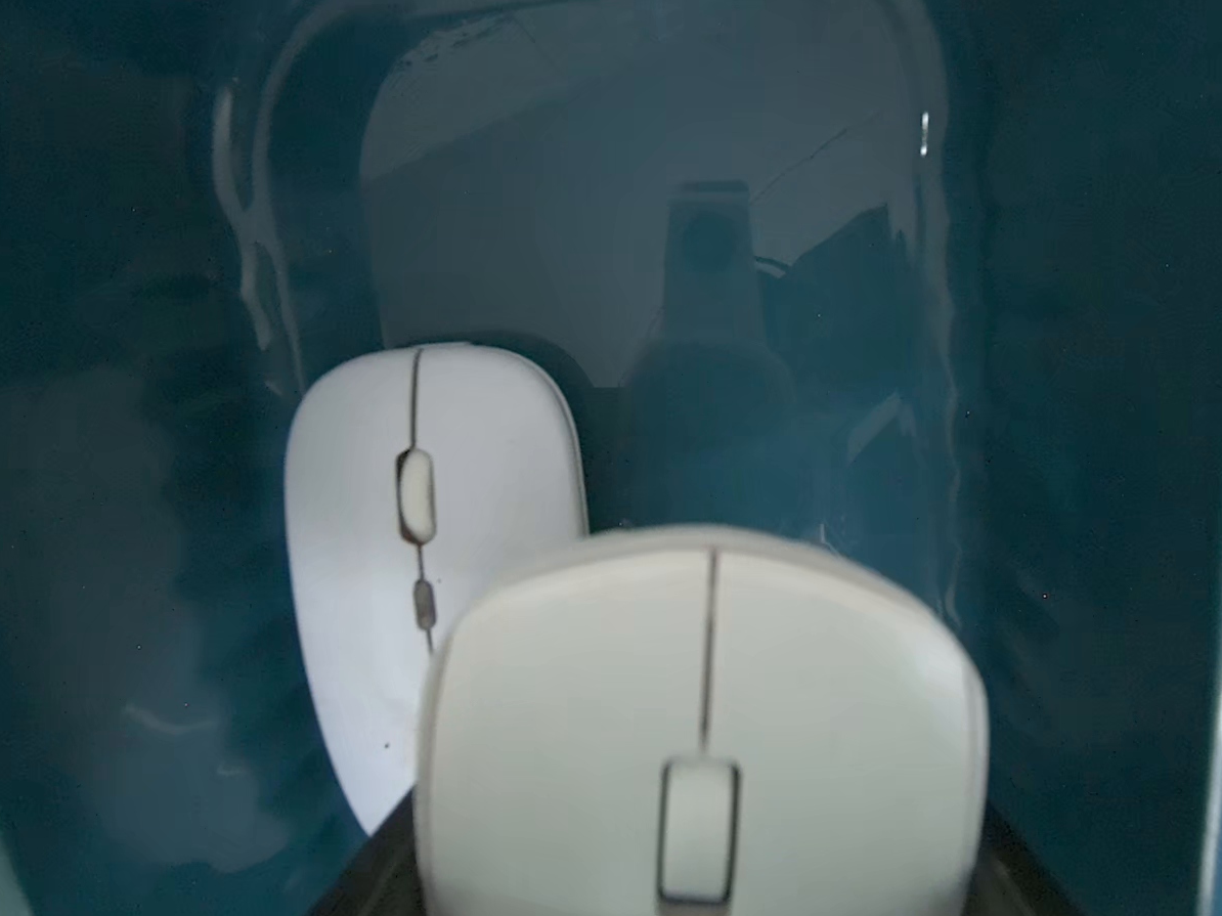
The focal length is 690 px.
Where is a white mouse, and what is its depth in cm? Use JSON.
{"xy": [702, 796], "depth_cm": 6.2}
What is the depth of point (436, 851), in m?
0.066
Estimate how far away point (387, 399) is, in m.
0.122
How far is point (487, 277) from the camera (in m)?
0.136
